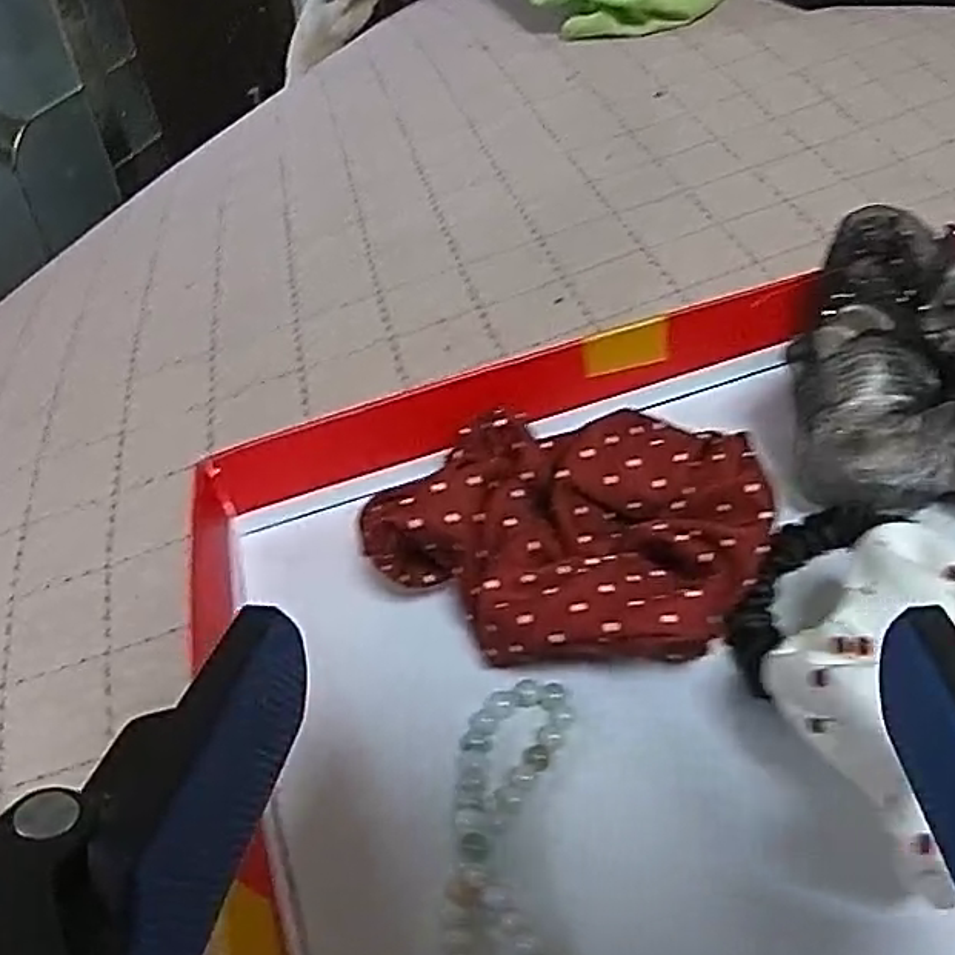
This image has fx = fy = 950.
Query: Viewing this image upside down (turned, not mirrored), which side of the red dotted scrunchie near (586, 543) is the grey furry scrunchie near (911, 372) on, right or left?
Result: left
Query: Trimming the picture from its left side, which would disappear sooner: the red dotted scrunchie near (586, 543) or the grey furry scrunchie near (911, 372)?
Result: the red dotted scrunchie
